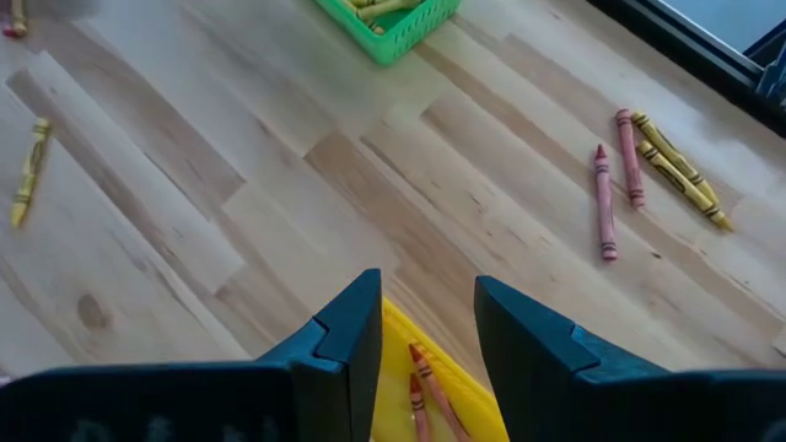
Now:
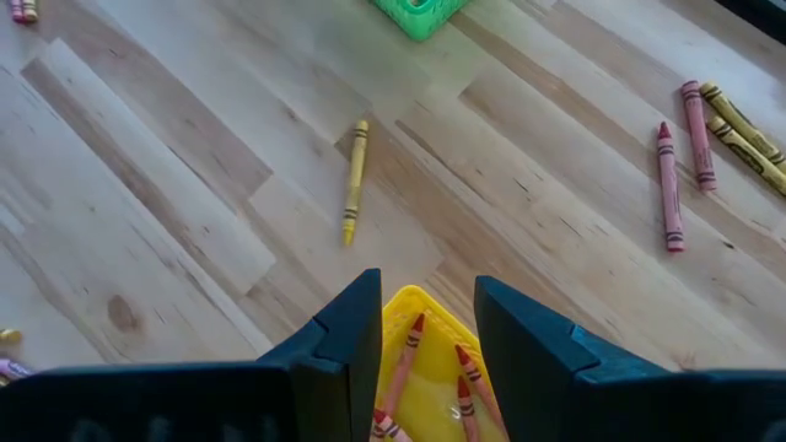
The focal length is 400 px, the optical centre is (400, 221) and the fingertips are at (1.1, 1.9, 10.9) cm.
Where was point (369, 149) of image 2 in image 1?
[335, 161]
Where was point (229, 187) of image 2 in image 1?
[203, 193]
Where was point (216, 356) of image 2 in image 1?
[189, 356]
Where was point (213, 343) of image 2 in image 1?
[180, 342]
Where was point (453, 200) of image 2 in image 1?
[411, 209]
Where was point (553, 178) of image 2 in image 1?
[502, 192]
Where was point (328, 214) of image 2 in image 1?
[295, 220]
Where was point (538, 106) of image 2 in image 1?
[490, 127]
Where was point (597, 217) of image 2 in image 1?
[541, 229]
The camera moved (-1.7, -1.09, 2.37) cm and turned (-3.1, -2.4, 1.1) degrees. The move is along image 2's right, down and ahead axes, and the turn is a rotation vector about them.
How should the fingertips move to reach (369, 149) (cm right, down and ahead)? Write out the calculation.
Match in image 1: (335, 161)
Lens distortion: small
Corrected for the turn = (335, 161) rotated by (3.1, 2.4, -1.1) degrees = (350, 140)
Parallax in x = 350 - 369 = -19 px
Pixels from centre = 350 - 400 = -50 px
Depth = (focal length * move right - pixels from centre * move ahead) / parallax = (400 * (-1.7) - (-50) * 2.37) / (-19) = (-680 - (-118.5)) / (-19) = -561.5 / (-19) = 29.6 cm
Right of the camera = (x - centre x) * depth / focal length = (369 - 400) * 29.6 / 400 = -2.3 cm
Down from the camera = (y - centre y) * depth / focal length = (149 - 221) * 29.6 / 400 = -5.3 cm
From the fingertips = (right, down, depth) - fingertips = (-2.3, -5.3, 29.6) - (1.1, 1.9, 10.9) = (-3.4, -7.2, 18.7) cm
If I closed now, would that point be between the fingertips? no
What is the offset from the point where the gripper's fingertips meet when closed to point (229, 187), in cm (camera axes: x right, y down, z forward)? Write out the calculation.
Match in image 1: (203, 193)
Lens distortion: small, but the parallax is too slight for a reliable depth
Estimated depth ~ 30.3 cm
Right of the camera = (x - centre x) * depth / focal length = (229 - 400) * 30.3 / 400 = -13.0 cm
Down from the camera = (y - centre y) * depth / focal length = (187 - 221) * 30.3 / 400 = -2.6 cm
From the fingertips = (right, down, depth) - fingertips = (-13.0, -2.6, 30.3) - (1.1, 1.9, 10.9) = (-14.1, -4.5, 19.4) cm
If I closed now, would that point be between the fingertips? no
